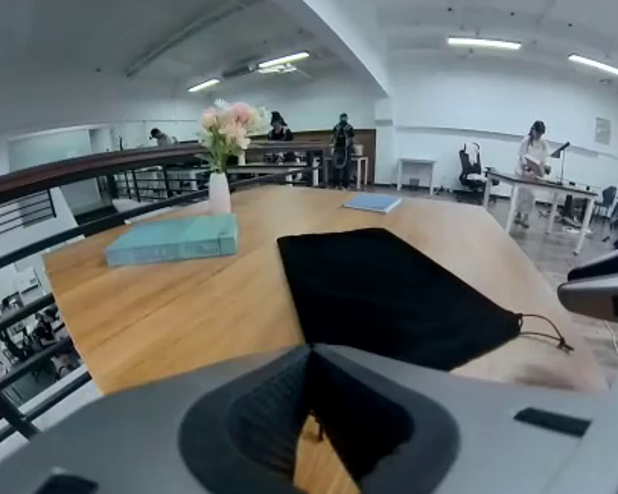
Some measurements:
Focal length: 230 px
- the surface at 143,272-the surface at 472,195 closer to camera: surface at 143,272
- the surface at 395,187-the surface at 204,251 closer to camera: surface at 204,251
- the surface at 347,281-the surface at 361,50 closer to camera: surface at 347,281
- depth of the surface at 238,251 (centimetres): 42
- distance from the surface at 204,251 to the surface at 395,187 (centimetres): 522
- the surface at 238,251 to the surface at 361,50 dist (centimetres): 347
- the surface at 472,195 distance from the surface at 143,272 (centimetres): 543
